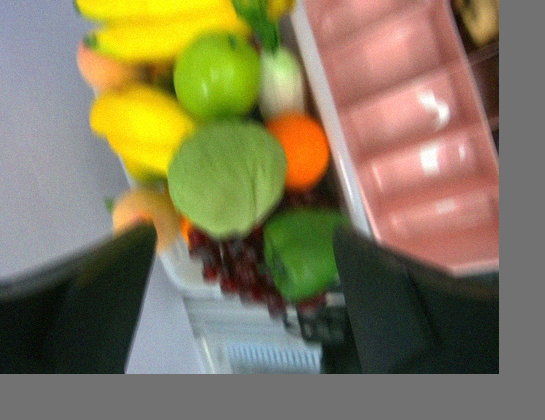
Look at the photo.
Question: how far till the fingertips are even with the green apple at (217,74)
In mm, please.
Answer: 152 millimetres

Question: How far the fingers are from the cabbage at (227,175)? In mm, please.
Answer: 77 millimetres

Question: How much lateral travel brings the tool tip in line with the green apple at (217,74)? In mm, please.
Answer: 23 millimetres to the left

